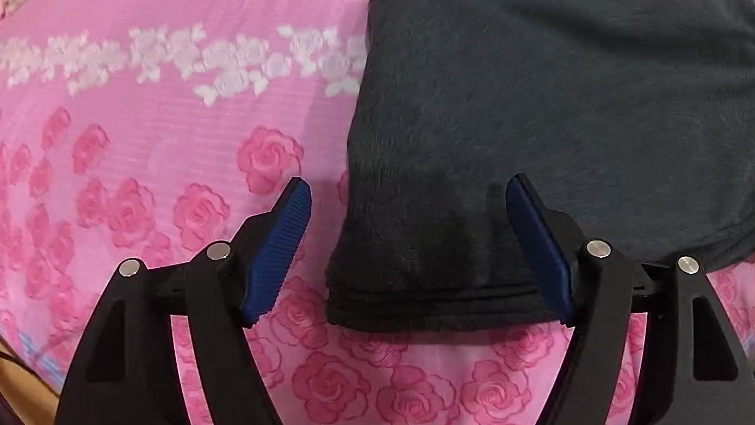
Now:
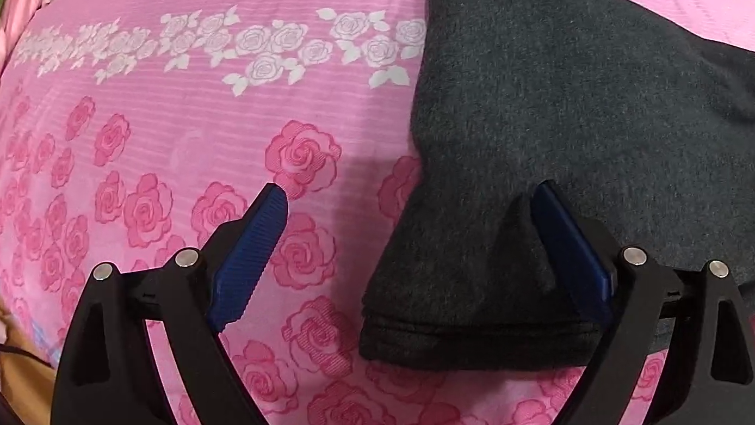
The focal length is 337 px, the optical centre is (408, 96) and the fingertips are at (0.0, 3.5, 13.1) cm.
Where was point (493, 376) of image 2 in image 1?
[450, 338]
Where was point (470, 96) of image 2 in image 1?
[412, 101]
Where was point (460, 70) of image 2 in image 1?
[403, 80]
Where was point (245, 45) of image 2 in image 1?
[212, 60]
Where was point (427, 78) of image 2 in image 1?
[375, 87]
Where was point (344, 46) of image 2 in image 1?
[302, 60]
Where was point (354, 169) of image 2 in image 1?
[316, 166]
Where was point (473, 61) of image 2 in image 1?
[414, 72]
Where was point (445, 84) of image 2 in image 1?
[390, 92]
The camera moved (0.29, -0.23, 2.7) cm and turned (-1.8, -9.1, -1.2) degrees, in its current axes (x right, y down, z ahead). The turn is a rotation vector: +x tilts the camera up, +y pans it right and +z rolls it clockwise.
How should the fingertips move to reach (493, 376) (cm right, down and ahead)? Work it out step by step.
Same point in image 1: (450, 338)
Lens distortion: too large to triangulate
Depth by eye ≈ 9.1 cm
Right of the camera ≈ 3.2 cm
Down from the camera ≈ 10.5 cm
Offset = (right, down, depth) - fingertips = (3.2, 10.5, 9.1) - (0.0, 3.5, 13.1) = (3.2, 7.0, -4.0) cm
Would the fingertips close on that exact spot? no
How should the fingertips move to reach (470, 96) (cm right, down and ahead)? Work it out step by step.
Same point in image 1: (412, 101)
Lens distortion: small
Corrected for the turn = (412, 101) rotated by (1.8, 9.1, 1.2) degrees = (466, 91)
Disparity in y = 91 - 96 = -5 px, too small to triangulate
Depth by eye ≈ 14.4 cm
Right of the camera = (x - centre x) * depth / focal length = (470 - 408) * 14.4 / 337 = 2.6 cm
Down from the camera = (y - centre y) * depth / focal length = (96 - 96) * 14.4 / 337 = 0.0 cm
Offset = (right, down, depth) - fingertips = (2.6, 0.0, 14.4) - (0.0, 3.5, 13.1) = (2.6, -3.5, 1.3) cm
Would the fingertips close on that exact spot? no
